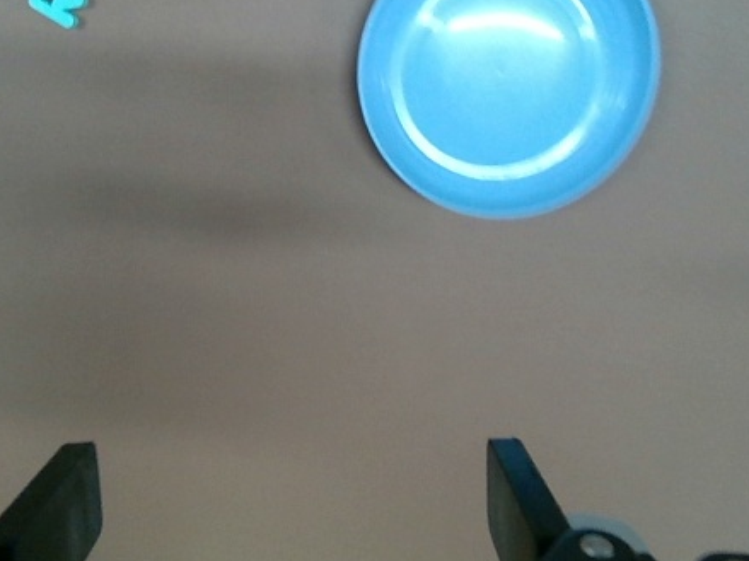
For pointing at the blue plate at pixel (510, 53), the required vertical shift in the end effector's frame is up.
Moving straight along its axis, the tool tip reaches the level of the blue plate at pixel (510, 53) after 0.298 metres.
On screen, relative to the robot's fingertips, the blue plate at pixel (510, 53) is higher.
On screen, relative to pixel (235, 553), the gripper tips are higher.
